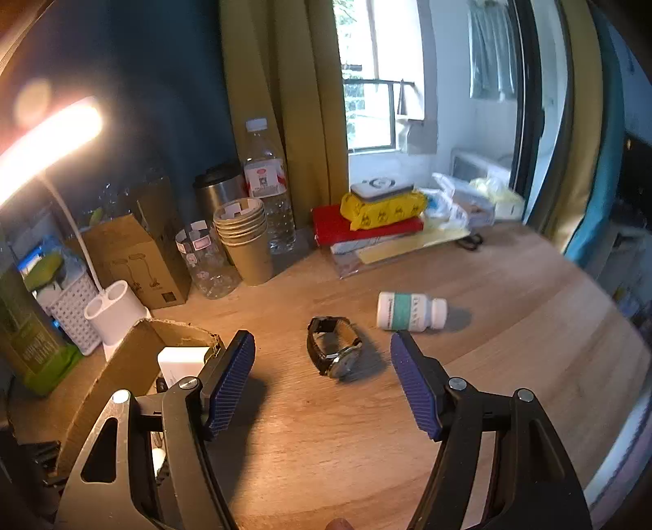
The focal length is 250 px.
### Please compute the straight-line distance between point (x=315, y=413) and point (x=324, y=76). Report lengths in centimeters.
Best guess: 44.3 cm.

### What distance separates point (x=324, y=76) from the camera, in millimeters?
It's 306 mm away.

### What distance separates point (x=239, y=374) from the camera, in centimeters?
Roughly 9.4 cm.

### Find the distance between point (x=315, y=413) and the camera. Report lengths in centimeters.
The depth is 21.1 cm.

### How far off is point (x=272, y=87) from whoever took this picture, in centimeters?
I'd estimate 32.1 cm.

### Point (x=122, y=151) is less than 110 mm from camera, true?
no

